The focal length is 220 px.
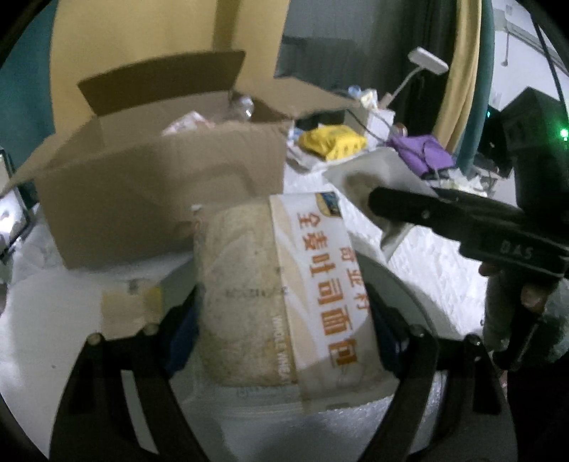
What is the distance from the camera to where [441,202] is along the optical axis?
96 mm

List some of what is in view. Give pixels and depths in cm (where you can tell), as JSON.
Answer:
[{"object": "pouch", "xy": [370, 185]}, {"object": "open cardboard box", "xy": [160, 192], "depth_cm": 16.6}, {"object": "white quilted tabletop", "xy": [426, 256], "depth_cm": 25.8}, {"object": "purple cloth", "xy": [423, 152], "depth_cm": 42.3}, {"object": "desk lamp", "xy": [426, 60]}]

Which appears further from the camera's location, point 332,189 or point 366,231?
point 332,189

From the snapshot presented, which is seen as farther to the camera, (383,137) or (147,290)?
(383,137)

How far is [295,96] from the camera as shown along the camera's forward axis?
259mm

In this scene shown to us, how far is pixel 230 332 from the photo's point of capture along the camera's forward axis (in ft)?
0.291

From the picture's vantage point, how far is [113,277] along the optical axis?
0.181 meters

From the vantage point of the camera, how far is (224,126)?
0.172 m

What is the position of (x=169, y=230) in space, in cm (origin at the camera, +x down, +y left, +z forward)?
(0.1, 10.7, 18.8)

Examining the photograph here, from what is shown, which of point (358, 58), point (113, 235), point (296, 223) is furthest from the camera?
point (358, 58)

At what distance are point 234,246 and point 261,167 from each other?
11.6 cm

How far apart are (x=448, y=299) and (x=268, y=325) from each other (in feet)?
0.825

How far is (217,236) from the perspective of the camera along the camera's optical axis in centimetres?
11.4

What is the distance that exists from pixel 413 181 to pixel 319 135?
10.59 inches

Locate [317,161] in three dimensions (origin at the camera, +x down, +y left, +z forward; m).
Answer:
(-0.122, -0.062, 0.372)

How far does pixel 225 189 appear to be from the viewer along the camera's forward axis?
196 millimetres

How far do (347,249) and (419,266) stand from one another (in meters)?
0.204

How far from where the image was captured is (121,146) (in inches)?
5.27
